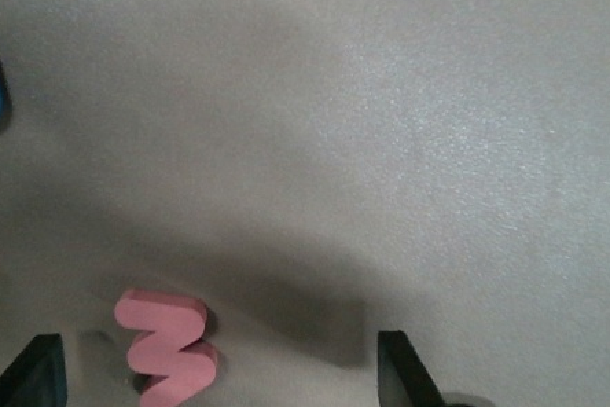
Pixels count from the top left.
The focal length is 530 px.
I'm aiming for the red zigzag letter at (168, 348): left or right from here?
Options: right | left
left

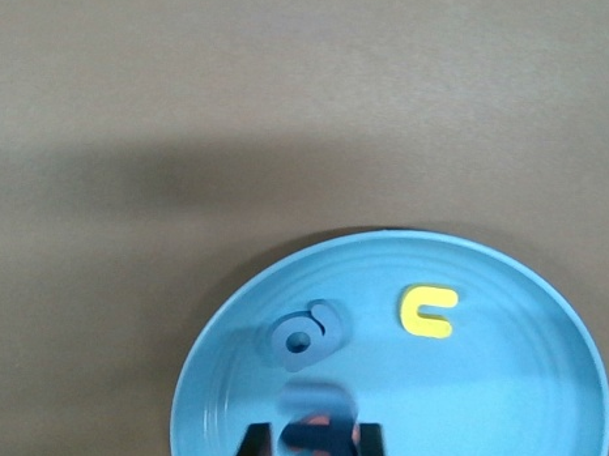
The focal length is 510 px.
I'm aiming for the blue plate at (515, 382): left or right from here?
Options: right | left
right

